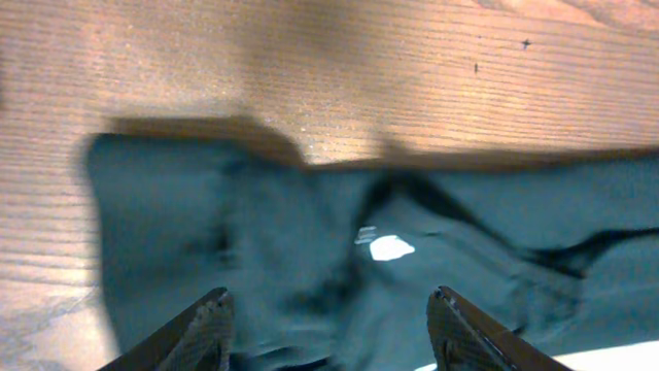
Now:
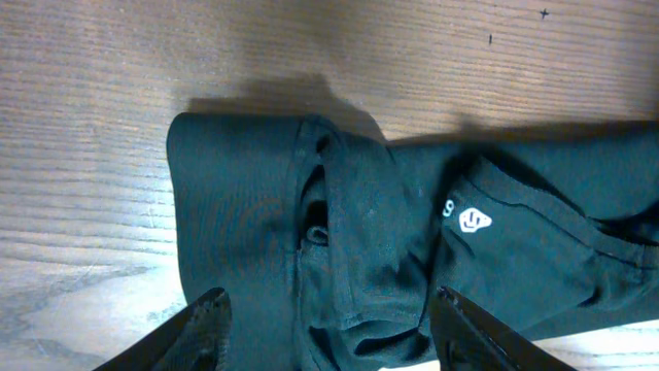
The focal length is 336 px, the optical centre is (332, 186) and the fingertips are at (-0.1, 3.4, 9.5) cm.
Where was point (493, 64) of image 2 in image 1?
[480, 91]
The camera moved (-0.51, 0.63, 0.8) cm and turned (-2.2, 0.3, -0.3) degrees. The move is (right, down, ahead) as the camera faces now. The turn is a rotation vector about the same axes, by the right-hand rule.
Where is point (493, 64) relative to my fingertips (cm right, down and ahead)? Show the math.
Same point in image 1: (480, 91)
Lens distortion: small
With the camera's turn undone = (480, 91) rotated by (2.2, -0.3, 0.3) degrees = (480, 78)
Shift in y = 78 - 64 = 14 px
Pixels from centre = 78 - 186 = -108 px
Depth = (focal length * move down - pixels from centre * move ahead) / shift = (336 * 0.63 - (-108) * 0.8) / 14 = (211.68 - (-86.4)) / 14 = 298.08 / 14 = 21.3 cm
Right of the camera: about 10.4 cm
Down from the camera: about -7.8 cm
Offset = (right, down, depth) - fingertips = (10.4, -7.8, 21.3) - (-0.1, 3.4, 9.5) = (10.5, -11.2, 11.8) cm
Between the fingers? no
